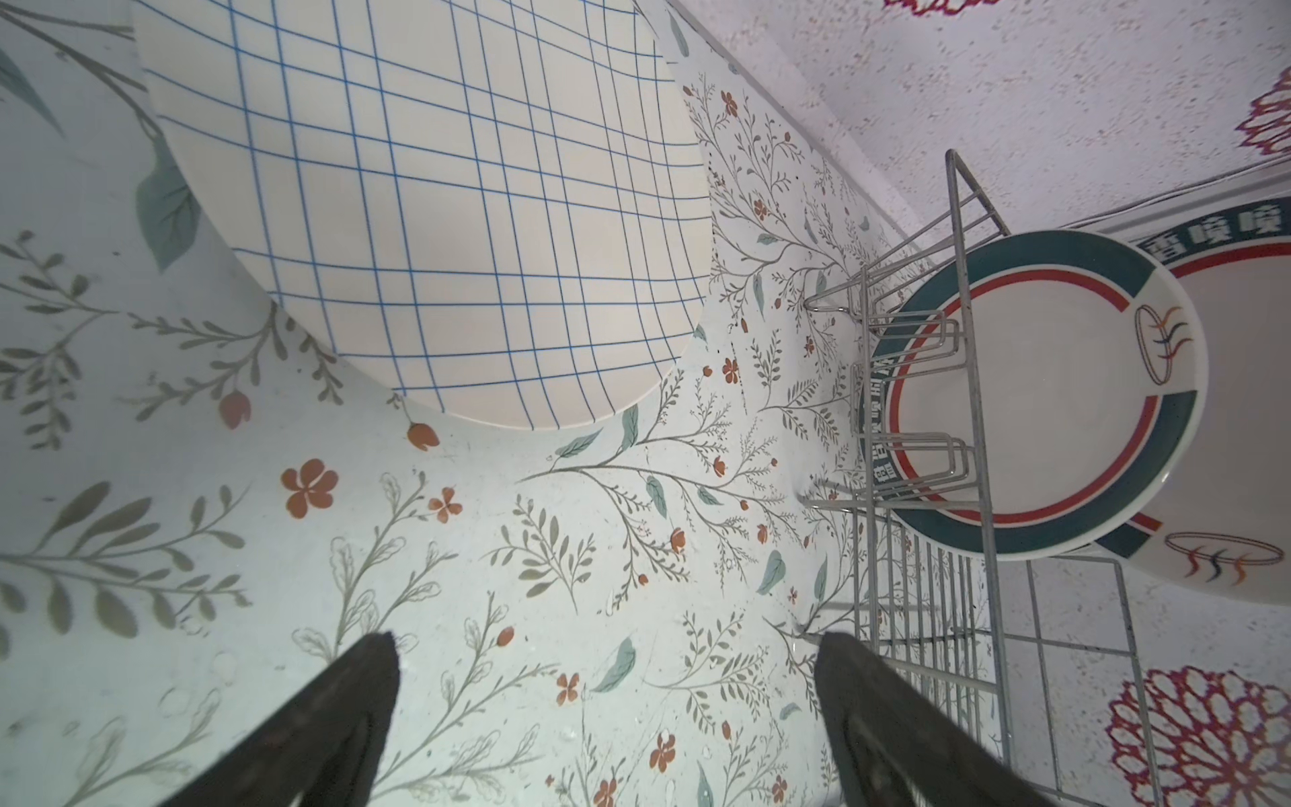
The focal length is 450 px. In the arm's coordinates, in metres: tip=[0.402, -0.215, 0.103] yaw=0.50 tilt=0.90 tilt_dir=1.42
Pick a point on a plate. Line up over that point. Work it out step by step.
Plate: at (441, 163)
Going straight down, the gripper lands at: (460, 588)
Gap right in the picture ~ -0.020 m
Gap up in the picture ~ 0.156 m
Picture right, in the arm's axes = (cos(yaw), sin(yaw)) = (cos(0.50), sin(0.50)) = (0.878, 0.479)
Picture up, in the arm's axes = (-sin(yaw), cos(yaw)) = (-0.479, 0.878)
Move = gap right * picture right + gap up * picture up = -0.020 * (0.878, 0.479) + 0.156 * (-0.479, 0.878) = (-0.092, 0.127) m
Goal = tip + move = (0.402, -0.215) + (-0.092, 0.127) = (0.310, -0.088) m
Distance to move = sqrt((-0.092)**2 + 0.127**2) = 0.157 m
Lined up to begin with (within 0.02 m)? 0.157 >= 0.02, so no
